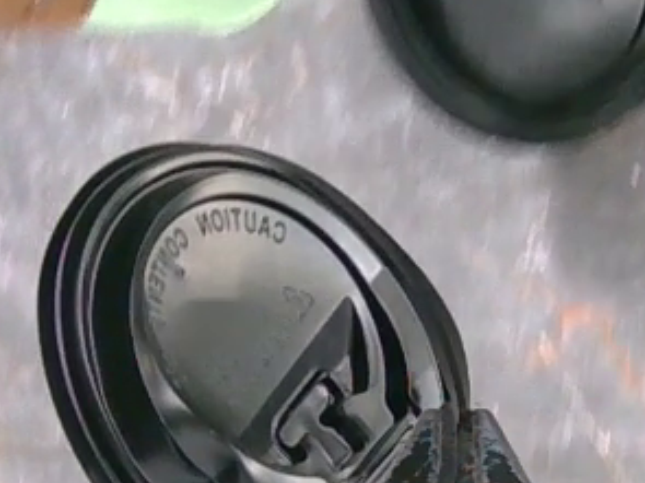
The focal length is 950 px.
[INFO] point (16, 175) to point (584, 20) straight line (mm): 263
[INFO] point (423, 245) to point (204, 342) straight line (mm): 121
[INFO] point (103, 206) to point (512, 234) straight line (mm): 134
[INFO] lens-to-point (329, 108) distance (mm): 308
[INFO] which nearer point (512, 234) or point (16, 175): point (512, 234)
